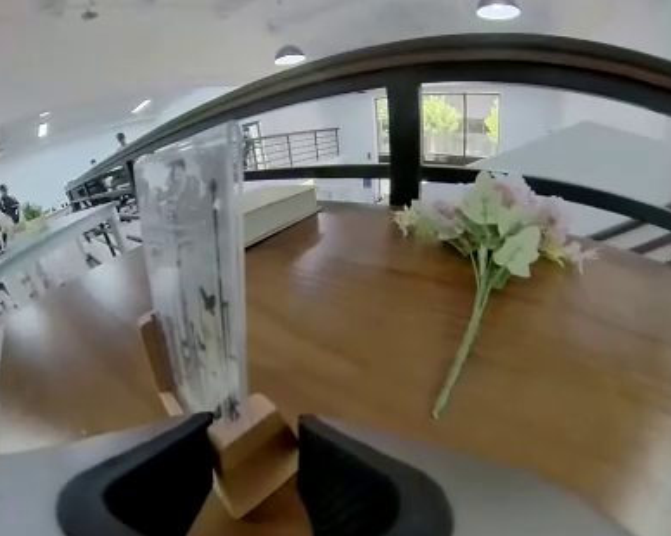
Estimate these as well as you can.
Q1. What's the distance to the surface at (402,396) from the camera position?
A1. It's about 0.145 m away.

Q2. Identify whichever of the surface at (485,315) and the surface at (466,421) lies farther from the camera.
A2. The farther one is the surface at (485,315).

Q3. Tell me the depth offset from the surface at (374,410) to the surface at (298,299).
A3. Close to 0.097 m.

Q4. Could you estimate how far the surface at (450,388) is from the camera?
A4. It's 0.146 m away.

